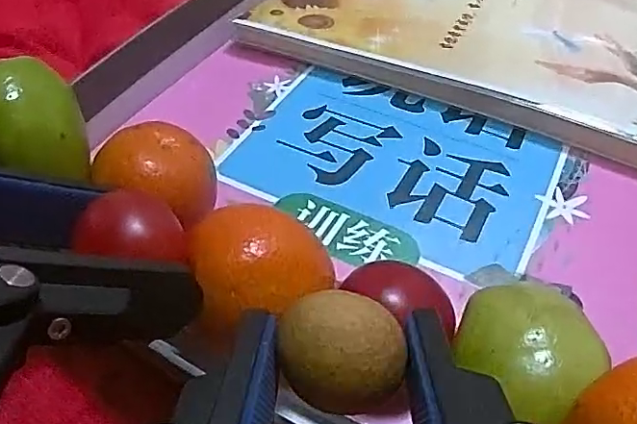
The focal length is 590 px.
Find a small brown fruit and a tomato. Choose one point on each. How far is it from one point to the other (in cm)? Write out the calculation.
Small brown fruit: at (338, 340), depth ≈ 10.5 cm
Tomato: at (123, 223), depth ≈ 13.2 cm
Difference across the image ≈ 5.4 cm
Depth difference = 13.2 - 10.5 = 2.7 cm
Total distance = √(difference across the image² + depth difference²) = √(5.4² + 2.7²) = 6.0 cm
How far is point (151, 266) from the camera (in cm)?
11.8
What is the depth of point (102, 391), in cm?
14.9
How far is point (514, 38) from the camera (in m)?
0.26
